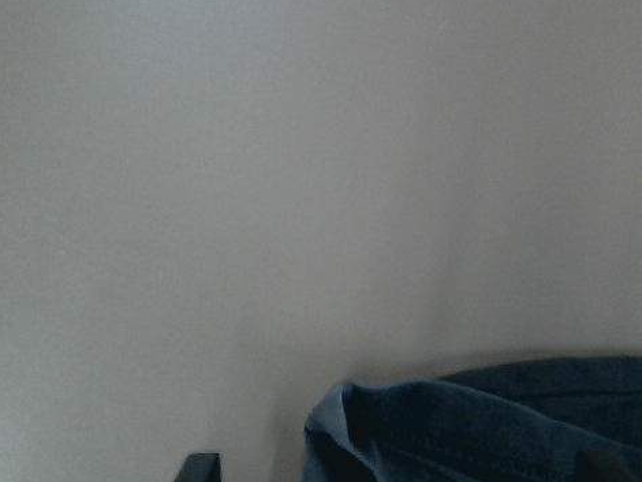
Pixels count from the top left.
Say how far the point at x=133, y=313 is from the point at x=521, y=202. I need it in cm.
14.7 cm
Need depth of the point at x=156, y=262 from the camera. I need it in cm.
21.6 cm
If I'm looking through this camera, how far away is the point at x=497, y=75 (cm)?
25.1 cm
Find the distance between the point at x=267, y=23 and the camera. I need it in cm.
23.5 cm
farther from camera: the point at x=67, y=451 or the point at x=197, y=474?
The point at x=67, y=451
